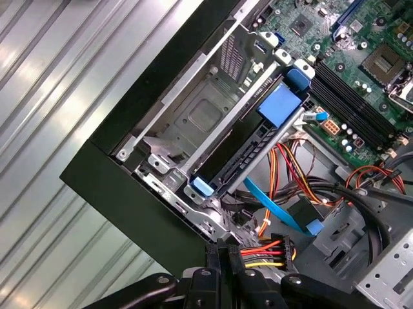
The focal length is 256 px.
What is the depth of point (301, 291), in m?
0.10
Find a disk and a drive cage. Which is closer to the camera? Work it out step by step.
Disk: at (248, 154), depth ≈ 19.7 cm
Drive cage: at (193, 122), depth ≈ 34.0 cm
Comparison: 19.7 < 34.0
Closer to the camera: disk
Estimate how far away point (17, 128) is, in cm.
35.2
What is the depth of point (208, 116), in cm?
33.9
